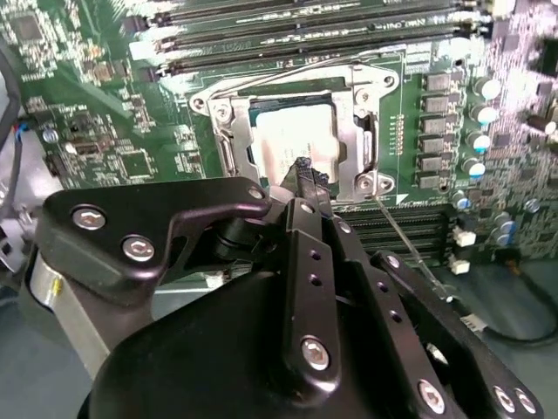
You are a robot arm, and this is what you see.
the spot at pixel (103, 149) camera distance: 19.3 centimetres
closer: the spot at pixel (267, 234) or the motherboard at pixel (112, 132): the spot at pixel (267, 234)
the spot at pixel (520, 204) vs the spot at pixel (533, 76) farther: the spot at pixel (520, 204)
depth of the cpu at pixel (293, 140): 17.4 centimetres
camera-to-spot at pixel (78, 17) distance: 15.8 centimetres
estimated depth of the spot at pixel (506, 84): 16.2 centimetres
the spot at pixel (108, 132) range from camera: 18.7 centimetres
